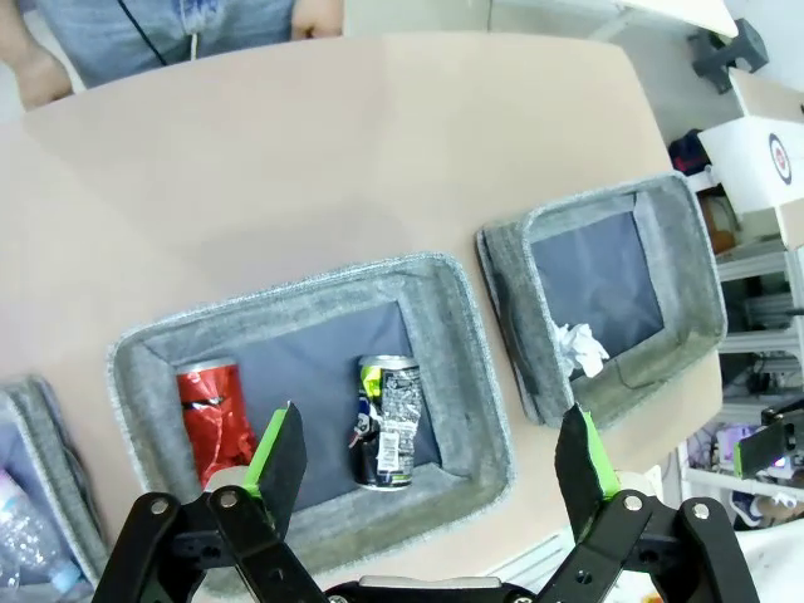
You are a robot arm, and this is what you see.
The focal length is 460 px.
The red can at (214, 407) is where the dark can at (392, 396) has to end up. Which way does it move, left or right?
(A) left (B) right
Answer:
(A)
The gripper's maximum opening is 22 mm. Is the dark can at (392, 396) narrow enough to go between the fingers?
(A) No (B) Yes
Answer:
(A)
